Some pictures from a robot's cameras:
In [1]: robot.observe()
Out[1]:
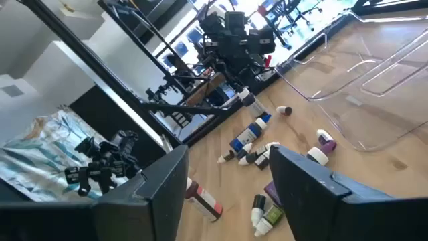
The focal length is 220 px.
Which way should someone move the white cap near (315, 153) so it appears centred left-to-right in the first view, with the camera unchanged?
left
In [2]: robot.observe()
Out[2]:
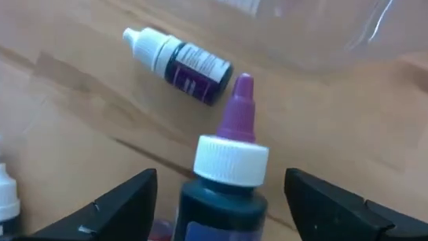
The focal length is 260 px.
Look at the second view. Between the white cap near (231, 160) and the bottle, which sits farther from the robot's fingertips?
the bottle
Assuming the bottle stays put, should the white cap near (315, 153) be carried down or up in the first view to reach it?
down
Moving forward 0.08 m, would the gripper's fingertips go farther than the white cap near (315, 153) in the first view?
nope
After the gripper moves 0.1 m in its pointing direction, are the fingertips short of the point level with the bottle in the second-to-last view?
yep
